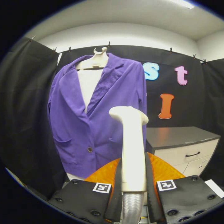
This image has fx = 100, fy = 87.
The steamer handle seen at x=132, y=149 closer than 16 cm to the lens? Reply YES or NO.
YES

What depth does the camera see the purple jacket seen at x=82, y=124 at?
~38.2 cm

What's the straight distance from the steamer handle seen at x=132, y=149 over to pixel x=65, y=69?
~47.8 cm

